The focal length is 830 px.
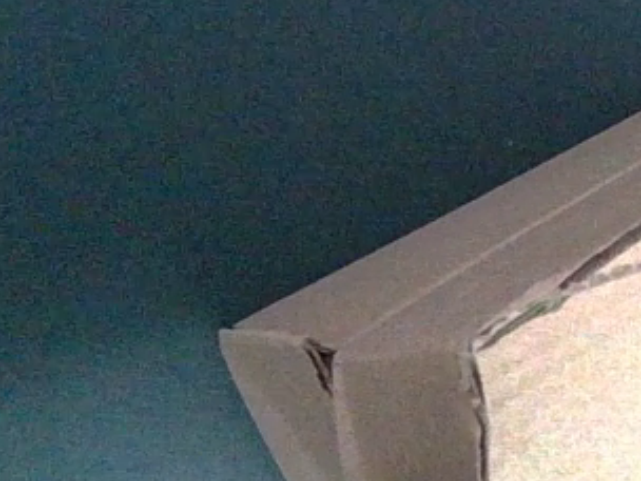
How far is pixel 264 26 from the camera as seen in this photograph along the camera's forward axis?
0.212m

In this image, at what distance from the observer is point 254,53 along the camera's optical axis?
0.210 m

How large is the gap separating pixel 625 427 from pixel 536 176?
0.320 feet

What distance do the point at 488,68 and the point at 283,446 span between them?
4.59 inches

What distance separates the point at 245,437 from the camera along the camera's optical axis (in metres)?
0.199

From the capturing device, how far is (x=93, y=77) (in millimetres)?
200

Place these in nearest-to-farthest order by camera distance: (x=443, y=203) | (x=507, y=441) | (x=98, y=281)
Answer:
(x=507, y=441)
(x=98, y=281)
(x=443, y=203)

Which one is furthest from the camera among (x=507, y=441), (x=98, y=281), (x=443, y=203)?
(x=443, y=203)

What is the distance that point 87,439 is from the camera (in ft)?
0.624

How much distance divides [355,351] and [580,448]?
3.8 cm

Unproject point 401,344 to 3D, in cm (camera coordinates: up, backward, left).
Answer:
(-1.3, -10.0, -1.0)

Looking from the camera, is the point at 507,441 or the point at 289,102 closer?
the point at 507,441

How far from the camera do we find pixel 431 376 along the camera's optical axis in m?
0.092

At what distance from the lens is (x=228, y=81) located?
0.208 metres

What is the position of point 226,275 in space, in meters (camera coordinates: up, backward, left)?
(-0.008, -0.202, 0.022)

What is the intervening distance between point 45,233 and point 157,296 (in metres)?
0.028

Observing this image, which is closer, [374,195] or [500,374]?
[500,374]

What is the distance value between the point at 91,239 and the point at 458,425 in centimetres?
12.8

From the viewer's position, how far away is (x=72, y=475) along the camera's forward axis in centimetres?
18.9

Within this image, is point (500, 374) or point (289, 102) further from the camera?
point (289, 102)

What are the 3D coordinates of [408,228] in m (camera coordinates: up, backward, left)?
(0.003, -0.215, -0.023)

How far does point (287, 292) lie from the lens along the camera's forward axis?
0.206 m
